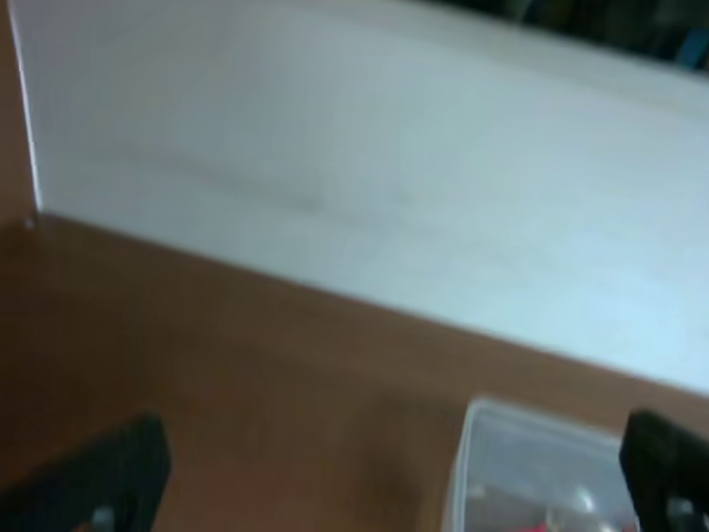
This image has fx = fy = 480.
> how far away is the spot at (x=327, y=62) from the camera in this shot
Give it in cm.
56.9 cm
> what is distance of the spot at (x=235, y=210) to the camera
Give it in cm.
69.4 cm
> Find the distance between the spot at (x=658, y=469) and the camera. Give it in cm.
7.8 cm
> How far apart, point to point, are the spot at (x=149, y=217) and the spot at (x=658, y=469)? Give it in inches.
29.6 in
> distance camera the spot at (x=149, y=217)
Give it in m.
0.735 m
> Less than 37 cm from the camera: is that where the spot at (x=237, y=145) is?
No
